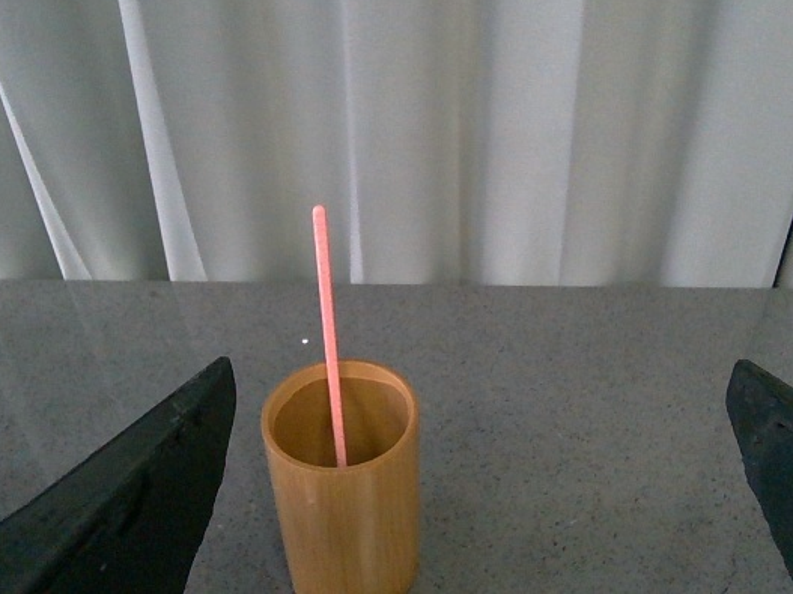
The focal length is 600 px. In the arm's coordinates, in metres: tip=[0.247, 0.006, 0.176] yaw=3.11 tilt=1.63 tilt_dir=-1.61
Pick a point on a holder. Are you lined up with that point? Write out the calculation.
Holder: pixel (342, 512)
Where the gripper would land if it went straight down: below the image
Offset right in the image ≈ -0.051 m
Offset up in the image ≈ 0.122 m
Image right, in the arm's axes = (cos(yaw), sin(yaw)) = (cos(3.11), sin(3.11)) = (-1.000, 0.032)
Image up, in the arm's axes = (-sin(yaw), cos(yaw)) = (-0.032, -1.000)
Move = offset right × image right + offset up × image up = -0.051 × (-1.000, 0.032) + 0.122 × (-0.032, -1.000) = (0.047, -0.124) m
New position = tip + move = (0.247, 0.006) + (0.047, -0.124) = (0.294, -0.118) m
Distance to move = √(0.047² + (-0.124)²) = 0.133 m
Lined up (within 0.02 m)? 0.133 ≥ 0.02, so no
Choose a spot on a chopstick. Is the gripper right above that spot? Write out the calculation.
Chopstick: pixel (327, 325)
Where the gripper would land if it went straight down: below the image
Offset right in the image ≈ -0.063 m
Offset up in the image ≈ 0.197 m
Image right, in the arm's axes = (cos(yaw), sin(yaw)) = (cos(3.11), sin(3.11)) = (-1.000, 0.032)
Image up, in the arm's axes = (-sin(yaw), cos(yaw)) = (-0.032, -1.000)
Move = offset right × image right + offset up × image up = -0.063 × (-1.000, 0.032) + 0.197 × (-0.032, -1.000) = (0.057, -0.199) m
New position = tip + move = (0.247, 0.006) + (0.057, -0.199) = (0.304, -0.193) m
Distance to move = √(0.057² + (-0.199)²) = 0.207 m
Lined up (within 0.02 m)? 0.207 ≥ 0.02, so no
